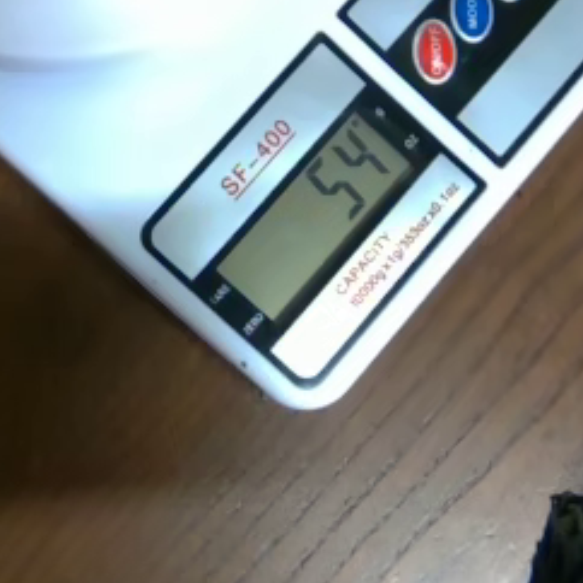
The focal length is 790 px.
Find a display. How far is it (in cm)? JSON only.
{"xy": [348, 179], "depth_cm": 18.7}
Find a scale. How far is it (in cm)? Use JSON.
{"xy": [278, 80], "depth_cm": 18.7}
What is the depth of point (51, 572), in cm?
19.0
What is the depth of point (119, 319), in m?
0.20
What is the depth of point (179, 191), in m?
0.18
